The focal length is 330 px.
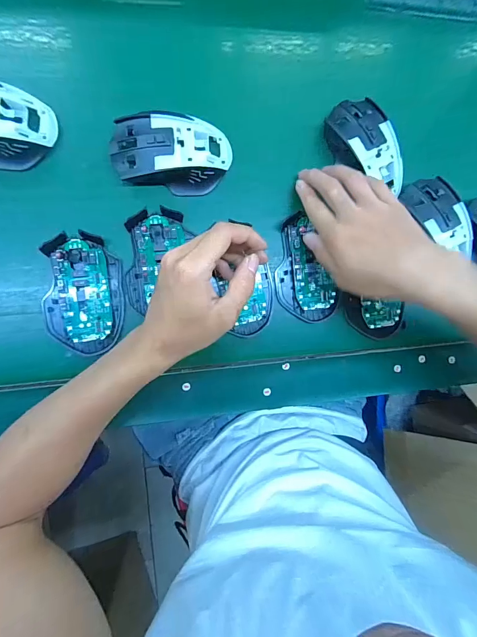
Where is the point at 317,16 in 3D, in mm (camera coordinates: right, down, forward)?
(86, -328, 365)

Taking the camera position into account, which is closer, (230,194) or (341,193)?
(341,193)

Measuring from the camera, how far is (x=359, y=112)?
1.153ft

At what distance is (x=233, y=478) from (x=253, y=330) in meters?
0.201

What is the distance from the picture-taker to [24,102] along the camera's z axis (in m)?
0.310

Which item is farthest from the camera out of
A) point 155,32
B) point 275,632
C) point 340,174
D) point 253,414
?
point 253,414

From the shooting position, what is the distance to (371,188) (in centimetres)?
30.6

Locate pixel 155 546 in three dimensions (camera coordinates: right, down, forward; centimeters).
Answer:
(-25.9, 70.8, 104.0)

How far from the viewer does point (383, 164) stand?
0.348 meters

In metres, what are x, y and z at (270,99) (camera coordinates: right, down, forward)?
(0.036, -0.251, 0.384)

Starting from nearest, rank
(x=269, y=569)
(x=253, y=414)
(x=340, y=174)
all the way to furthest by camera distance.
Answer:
(x=269, y=569), (x=340, y=174), (x=253, y=414)

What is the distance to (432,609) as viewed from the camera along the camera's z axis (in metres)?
0.221

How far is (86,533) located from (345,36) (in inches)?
51.55

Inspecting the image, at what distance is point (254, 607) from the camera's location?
246mm

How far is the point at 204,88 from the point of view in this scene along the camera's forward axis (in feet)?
1.257

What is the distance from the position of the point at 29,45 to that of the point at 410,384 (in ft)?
1.766

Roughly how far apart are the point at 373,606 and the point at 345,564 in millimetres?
39

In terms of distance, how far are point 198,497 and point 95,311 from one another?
0.942ft

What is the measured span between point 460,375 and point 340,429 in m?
0.183

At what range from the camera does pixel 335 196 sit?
0.310m

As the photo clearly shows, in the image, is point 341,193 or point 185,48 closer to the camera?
point 341,193

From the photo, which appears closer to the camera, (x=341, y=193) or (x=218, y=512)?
(x=341, y=193)

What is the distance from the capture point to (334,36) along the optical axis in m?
0.369
